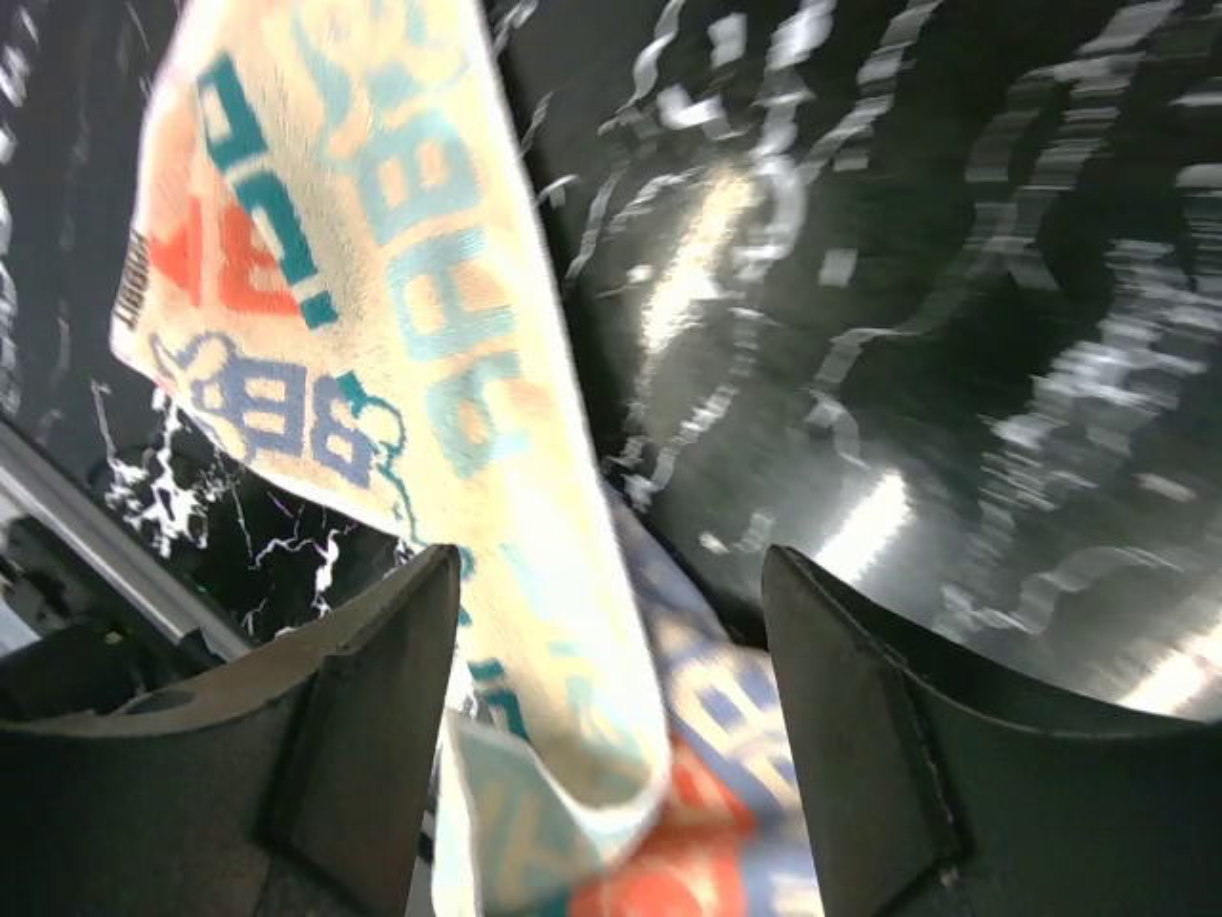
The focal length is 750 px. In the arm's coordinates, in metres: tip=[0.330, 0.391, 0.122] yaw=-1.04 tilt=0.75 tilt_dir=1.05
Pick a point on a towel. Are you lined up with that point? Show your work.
Towel: at (337, 291)
Where the gripper would land if lowered vertically: (745, 459)
Error right in the image: about -0.138 m
Error up in the image: about 0.053 m
Image right, in the arm's axes = (cos(yaw), sin(yaw)) = (cos(-1.04), sin(-1.04)) = (0.506, -0.862)
Image up, in the arm's axes = (-sin(yaw), cos(yaw)) = (0.862, 0.506)
Move = error right * image right + error up * image up = -0.138 * (0.506, -0.862) + 0.053 * (0.862, 0.506) = (-0.024, 0.146) m
New position = tip + move = (0.330, 0.391) + (-0.024, 0.146) = (0.306, 0.537) m
Length of the move = sqrt((-0.024)^2 + 0.146^2) = 0.148 m
Lined up (within 0.02 m)? 0.148 >= 0.02, so no
